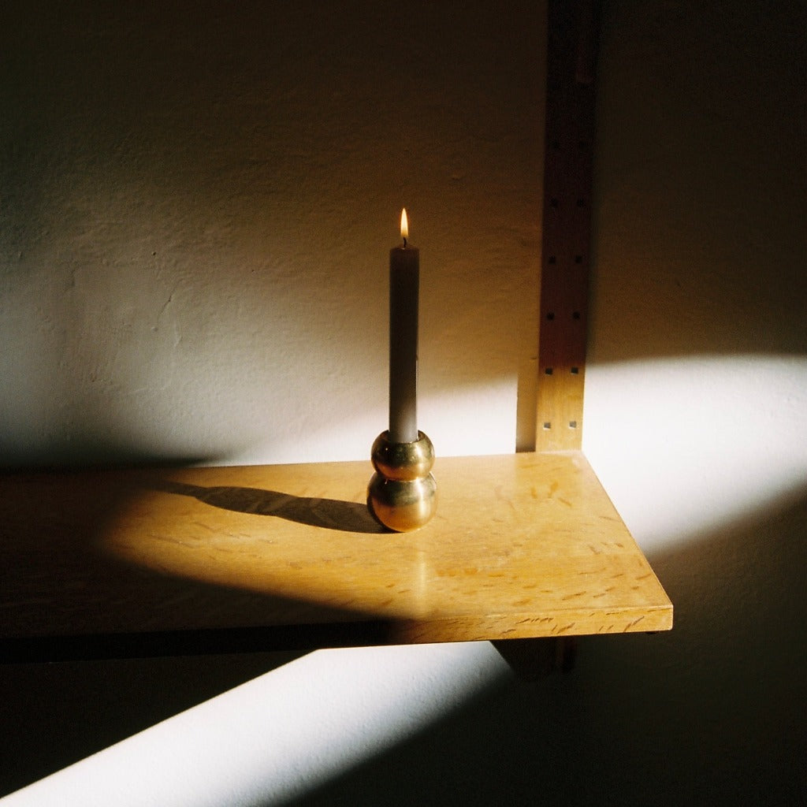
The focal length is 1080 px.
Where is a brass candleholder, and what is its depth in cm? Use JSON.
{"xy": [402, 482], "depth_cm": 84.3}
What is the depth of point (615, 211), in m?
0.959
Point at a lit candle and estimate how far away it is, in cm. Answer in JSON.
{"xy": [403, 337], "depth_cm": 80.3}
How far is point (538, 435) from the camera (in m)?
0.999
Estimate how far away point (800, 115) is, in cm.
94.9
